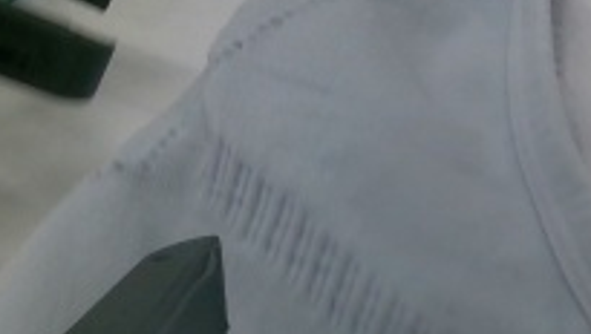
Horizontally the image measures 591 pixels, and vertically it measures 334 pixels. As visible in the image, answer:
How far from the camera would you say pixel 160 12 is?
0.32 m

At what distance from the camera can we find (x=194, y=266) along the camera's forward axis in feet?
0.30

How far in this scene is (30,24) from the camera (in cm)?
19.9

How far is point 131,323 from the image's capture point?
75 mm

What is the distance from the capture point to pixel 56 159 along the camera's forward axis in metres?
0.27

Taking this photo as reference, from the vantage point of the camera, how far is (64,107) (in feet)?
0.95

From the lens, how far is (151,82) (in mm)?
284

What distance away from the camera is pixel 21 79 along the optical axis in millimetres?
204
